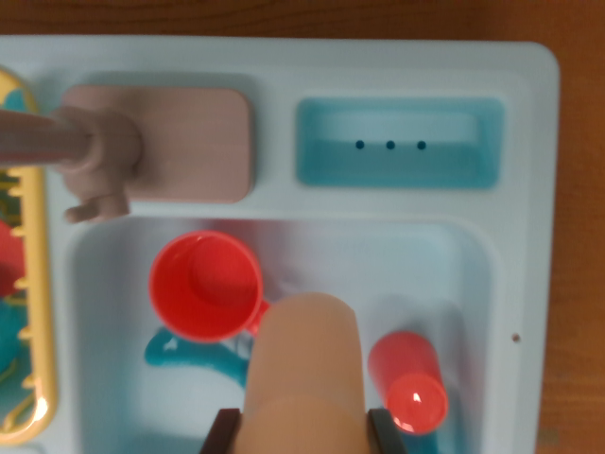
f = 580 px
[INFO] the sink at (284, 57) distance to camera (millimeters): 258
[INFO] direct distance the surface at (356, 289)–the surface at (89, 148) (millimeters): 176
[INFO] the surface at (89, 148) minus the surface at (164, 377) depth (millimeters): -138
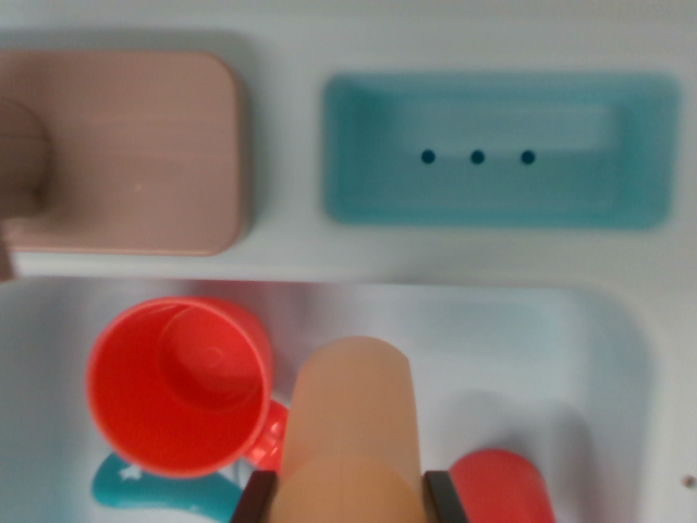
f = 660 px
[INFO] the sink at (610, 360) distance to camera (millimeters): 215
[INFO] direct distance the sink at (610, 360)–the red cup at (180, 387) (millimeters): 151
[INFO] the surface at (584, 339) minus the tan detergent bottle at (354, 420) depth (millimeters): 96
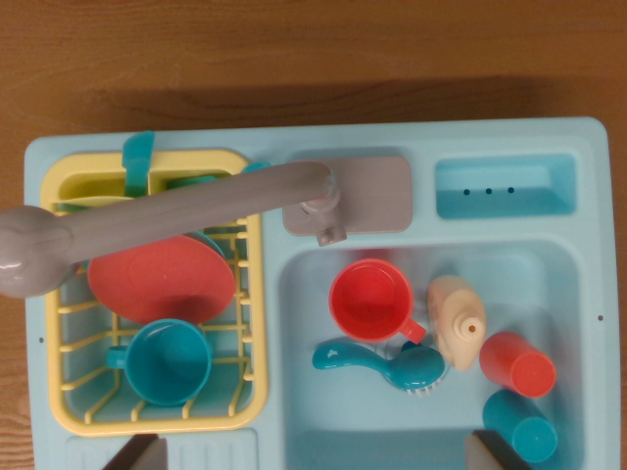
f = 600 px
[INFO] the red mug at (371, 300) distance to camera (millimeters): 457
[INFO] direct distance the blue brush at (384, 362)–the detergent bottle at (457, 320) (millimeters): 89
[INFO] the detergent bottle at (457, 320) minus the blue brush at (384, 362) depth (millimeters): -71
